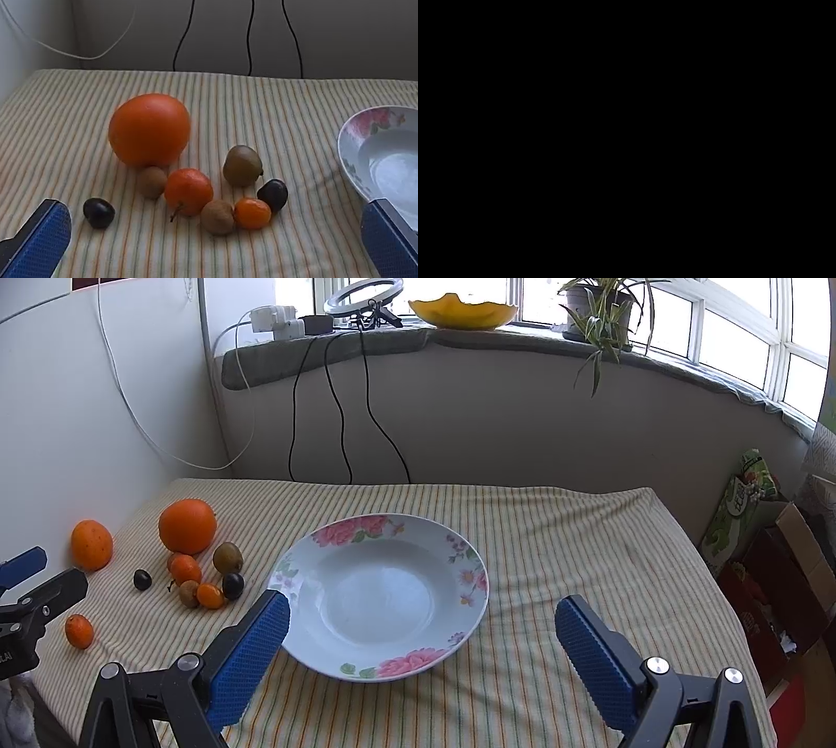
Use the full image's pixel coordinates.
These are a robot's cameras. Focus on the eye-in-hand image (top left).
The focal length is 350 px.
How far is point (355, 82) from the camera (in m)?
0.449
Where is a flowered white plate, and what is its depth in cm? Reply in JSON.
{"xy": [359, 162], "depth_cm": 29.3}
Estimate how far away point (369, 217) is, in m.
0.096
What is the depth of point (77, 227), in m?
0.244
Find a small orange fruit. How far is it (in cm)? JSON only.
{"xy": [252, 213], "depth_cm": 24.9}
